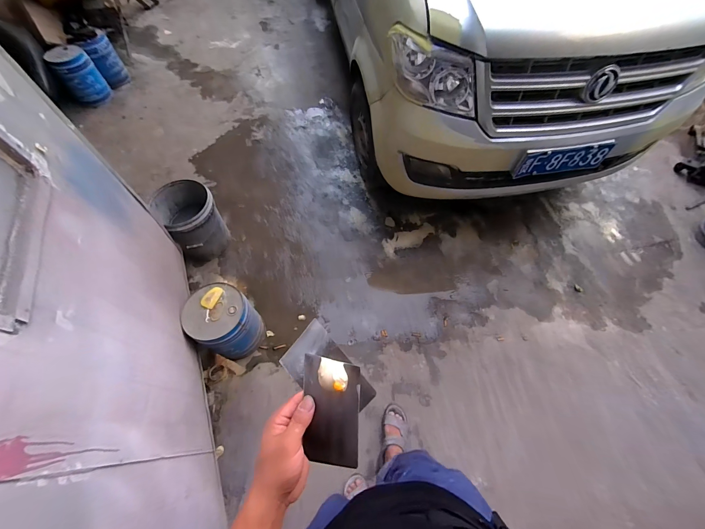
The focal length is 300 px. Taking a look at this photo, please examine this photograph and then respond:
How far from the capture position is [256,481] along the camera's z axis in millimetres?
334

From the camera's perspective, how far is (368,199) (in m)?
2.077

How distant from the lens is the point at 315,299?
5.609 ft

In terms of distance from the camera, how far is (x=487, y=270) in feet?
5.989

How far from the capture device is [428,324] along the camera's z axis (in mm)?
1631

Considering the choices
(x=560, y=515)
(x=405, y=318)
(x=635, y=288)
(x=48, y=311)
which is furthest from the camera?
(x=635, y=288)

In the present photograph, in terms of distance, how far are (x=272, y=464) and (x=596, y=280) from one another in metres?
2.189

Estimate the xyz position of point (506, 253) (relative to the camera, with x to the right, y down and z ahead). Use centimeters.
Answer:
(98.9, -7.4, 191.6)

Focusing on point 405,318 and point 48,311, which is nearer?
point 48,311

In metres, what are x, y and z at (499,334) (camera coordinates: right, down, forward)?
(0.791, 0.375, 1.610)

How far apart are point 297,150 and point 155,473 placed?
209.0cm

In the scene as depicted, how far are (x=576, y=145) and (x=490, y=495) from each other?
1.554 m

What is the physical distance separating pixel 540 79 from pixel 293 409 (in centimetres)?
140.9

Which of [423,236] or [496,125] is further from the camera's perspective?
[423,236]

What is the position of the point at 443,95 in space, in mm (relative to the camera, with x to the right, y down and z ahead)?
(386, -713, 1261)

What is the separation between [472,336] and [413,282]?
436mm

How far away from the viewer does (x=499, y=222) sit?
80.42 inches

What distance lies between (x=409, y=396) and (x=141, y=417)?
1.036 m

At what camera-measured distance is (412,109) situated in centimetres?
121.9

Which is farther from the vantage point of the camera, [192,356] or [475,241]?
[475,241]

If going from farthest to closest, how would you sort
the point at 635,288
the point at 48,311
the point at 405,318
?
the point at 635,288 > the point at 405,318 > the point at 48,311

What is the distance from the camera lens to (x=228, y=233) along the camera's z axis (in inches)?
74.10

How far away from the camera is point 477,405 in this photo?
137.7 centimetres
